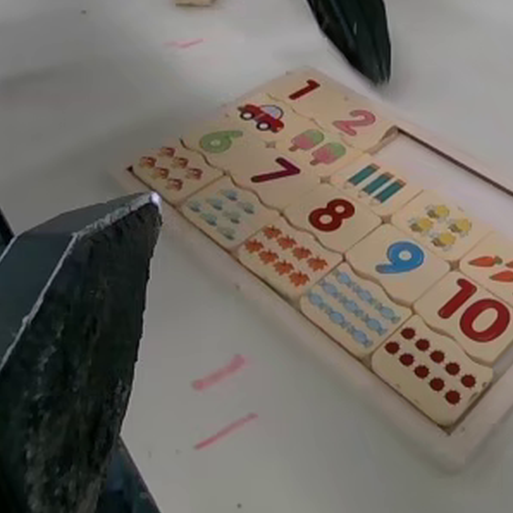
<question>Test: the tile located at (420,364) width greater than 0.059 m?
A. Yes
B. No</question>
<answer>B.</answer>
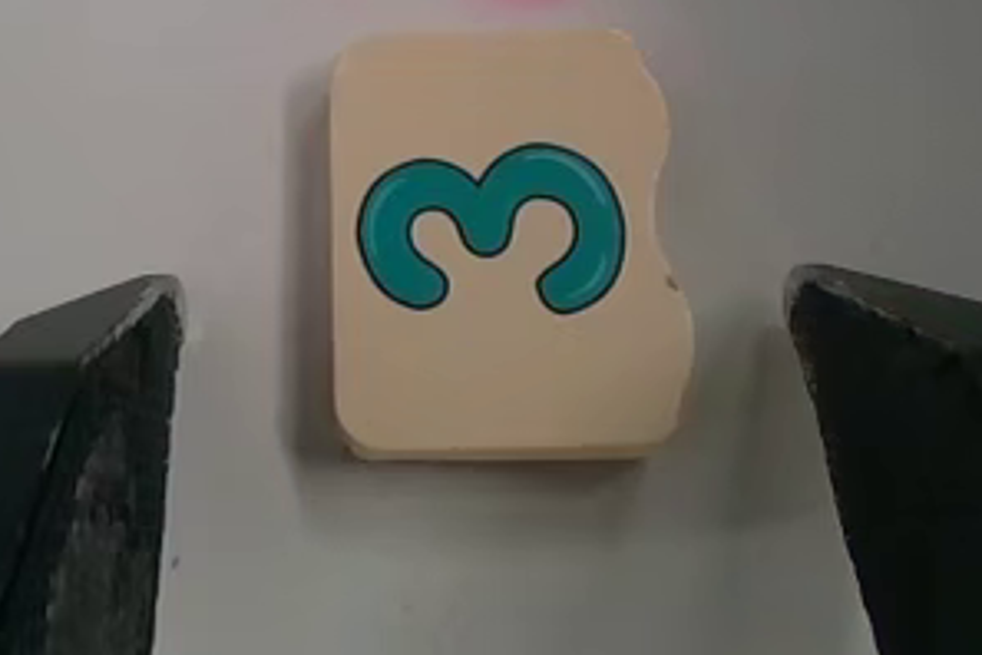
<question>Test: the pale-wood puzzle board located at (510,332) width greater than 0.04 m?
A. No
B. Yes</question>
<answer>A.</answer>
